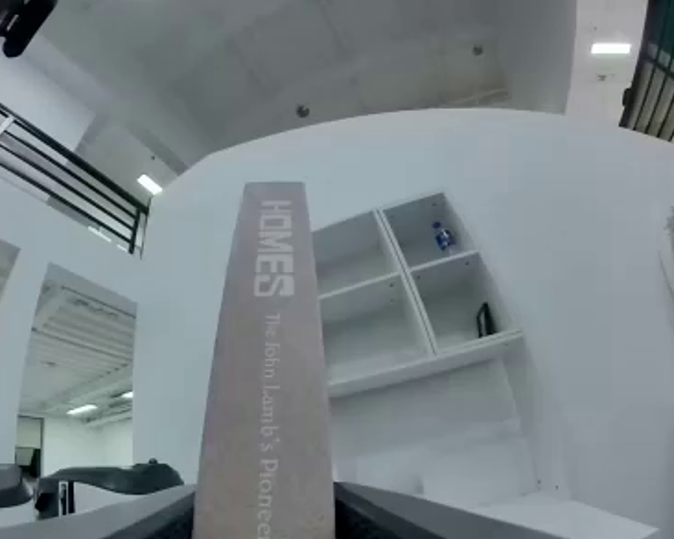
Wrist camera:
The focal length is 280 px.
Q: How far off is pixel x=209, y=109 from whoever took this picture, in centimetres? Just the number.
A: 368.3
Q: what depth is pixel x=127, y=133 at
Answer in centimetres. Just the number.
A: 298.3
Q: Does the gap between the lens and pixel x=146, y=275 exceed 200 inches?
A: no
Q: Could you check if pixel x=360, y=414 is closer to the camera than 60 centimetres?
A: no
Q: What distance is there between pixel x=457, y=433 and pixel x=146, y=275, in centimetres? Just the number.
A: 249.8
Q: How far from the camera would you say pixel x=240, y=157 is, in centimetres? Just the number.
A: 248.6
